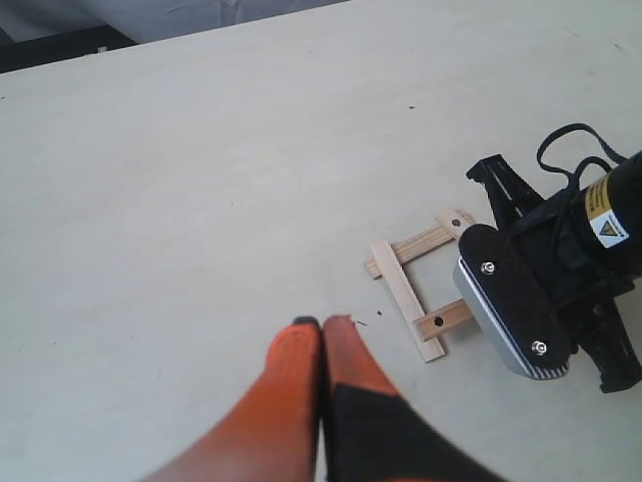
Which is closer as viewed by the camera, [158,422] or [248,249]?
[158,422]

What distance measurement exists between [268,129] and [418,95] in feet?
0.567

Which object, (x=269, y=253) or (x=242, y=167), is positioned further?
(x=242, y=167)

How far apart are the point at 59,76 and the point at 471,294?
0.544 m

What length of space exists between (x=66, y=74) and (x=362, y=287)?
43.4 cm

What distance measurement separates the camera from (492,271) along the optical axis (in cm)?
26.9

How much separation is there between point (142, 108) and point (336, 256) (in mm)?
284

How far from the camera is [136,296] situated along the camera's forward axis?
0.452 m

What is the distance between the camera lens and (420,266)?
459mm

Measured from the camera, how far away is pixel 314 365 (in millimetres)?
95

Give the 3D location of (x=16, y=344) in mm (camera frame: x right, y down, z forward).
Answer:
(-258, 88, 434)

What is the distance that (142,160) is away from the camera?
524 mm

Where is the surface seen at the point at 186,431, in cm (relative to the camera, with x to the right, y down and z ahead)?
(-10.4, 14.7, 39.8)

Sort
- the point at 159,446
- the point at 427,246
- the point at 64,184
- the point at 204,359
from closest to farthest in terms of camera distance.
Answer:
1. the point at 159,446
2. the point at 204,359
3. the point at 427,246
4. the point at 64,184

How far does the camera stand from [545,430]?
1.285ft

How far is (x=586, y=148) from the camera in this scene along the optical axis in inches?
20.46

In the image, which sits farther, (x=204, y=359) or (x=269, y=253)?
(x=269, y=253)

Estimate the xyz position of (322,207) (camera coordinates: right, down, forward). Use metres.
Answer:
(0.001, -0.033, 0.492)

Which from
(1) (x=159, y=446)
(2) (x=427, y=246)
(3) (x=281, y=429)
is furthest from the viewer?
(2) (x=427, y=246)

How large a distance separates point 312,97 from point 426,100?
0.127 metres

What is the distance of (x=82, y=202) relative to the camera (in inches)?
19.70

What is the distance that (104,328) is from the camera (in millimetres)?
438

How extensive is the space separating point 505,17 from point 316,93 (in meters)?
0.263
